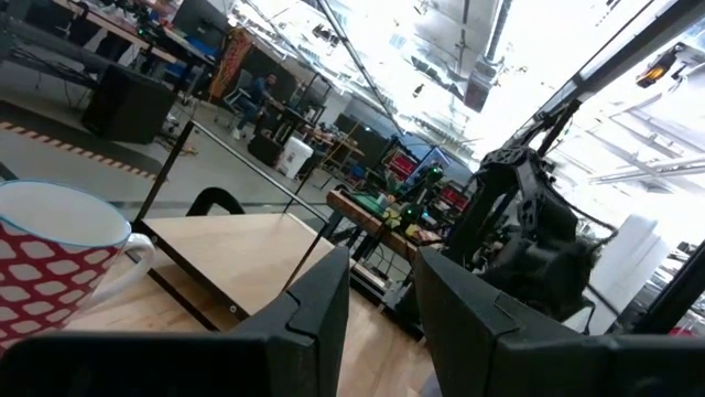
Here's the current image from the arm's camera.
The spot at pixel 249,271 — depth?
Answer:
46.8 cm.
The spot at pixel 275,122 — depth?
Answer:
462.9 cm.
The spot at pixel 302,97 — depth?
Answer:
464.7 cm.
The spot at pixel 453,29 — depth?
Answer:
393.7 cm.
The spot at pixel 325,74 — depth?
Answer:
466.1 cm.
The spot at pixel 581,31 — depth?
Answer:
289.3 cm.
